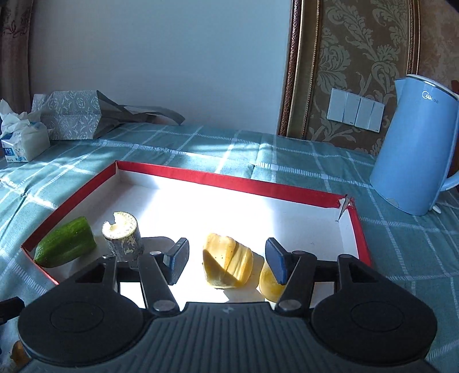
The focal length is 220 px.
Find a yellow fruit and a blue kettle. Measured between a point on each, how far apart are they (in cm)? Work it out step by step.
Yellow fruit: pixel (227, 260), depth ≈ 16.6 cm
Blue kettle: pixel (399, 183), depth ≈ 27.9 cm
Offset across the image ≈ 30.0 cm
Depth offset = 27.9 - 16.6 = 11.3 cm
Straight-line distance = sqrt(offset across the image^2 + depth offset^2) = sqrt(30.0^2 + 11.3^2) = 32.1 cm
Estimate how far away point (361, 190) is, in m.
0.321
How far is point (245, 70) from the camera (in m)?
0.532
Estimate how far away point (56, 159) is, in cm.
34.5
